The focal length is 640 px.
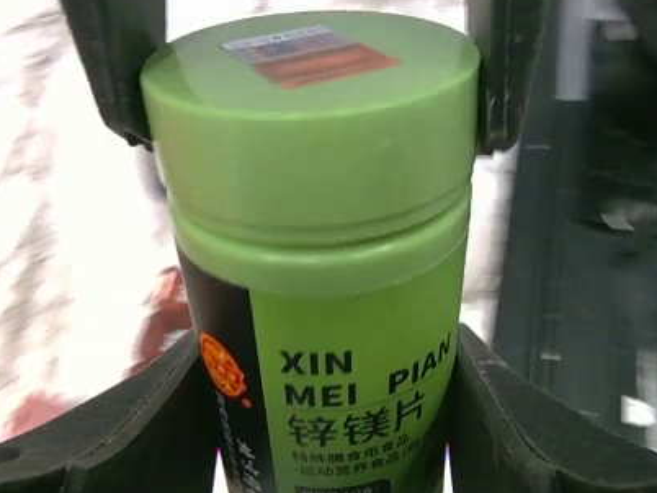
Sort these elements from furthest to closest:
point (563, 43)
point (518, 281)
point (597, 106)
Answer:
point (563, 43), point (597, 106), point (518, 281)

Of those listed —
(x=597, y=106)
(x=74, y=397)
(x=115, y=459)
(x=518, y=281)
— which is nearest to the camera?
(x=115, y=459)

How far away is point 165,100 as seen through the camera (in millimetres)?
82

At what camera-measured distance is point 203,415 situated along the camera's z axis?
0.405 feet

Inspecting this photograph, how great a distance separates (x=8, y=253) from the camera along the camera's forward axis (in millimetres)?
372

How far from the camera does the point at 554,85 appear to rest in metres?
0.472

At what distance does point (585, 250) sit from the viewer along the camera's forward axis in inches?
15.62

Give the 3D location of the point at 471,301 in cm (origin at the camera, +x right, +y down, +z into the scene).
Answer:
(8.5, 3.2, 37.3)

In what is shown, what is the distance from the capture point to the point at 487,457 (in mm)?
93

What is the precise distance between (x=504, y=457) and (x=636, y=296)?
341mm

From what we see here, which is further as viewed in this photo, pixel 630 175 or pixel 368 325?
pixel 630 175

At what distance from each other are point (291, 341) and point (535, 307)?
12.29 inches

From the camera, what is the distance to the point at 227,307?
0.311 feet

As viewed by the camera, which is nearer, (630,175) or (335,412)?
(335,412)

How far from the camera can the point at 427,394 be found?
0.356ft

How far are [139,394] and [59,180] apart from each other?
333mm

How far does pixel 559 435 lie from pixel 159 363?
7.1cm

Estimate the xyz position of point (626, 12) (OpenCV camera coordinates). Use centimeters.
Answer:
(17.8, -14.0, 37.2)

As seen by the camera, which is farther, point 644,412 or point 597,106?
point 597,106

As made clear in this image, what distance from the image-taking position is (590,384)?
351 mm

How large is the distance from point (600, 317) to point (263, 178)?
0.344m

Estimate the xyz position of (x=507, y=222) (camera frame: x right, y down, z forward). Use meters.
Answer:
(0.115, -0.015, 0.405)
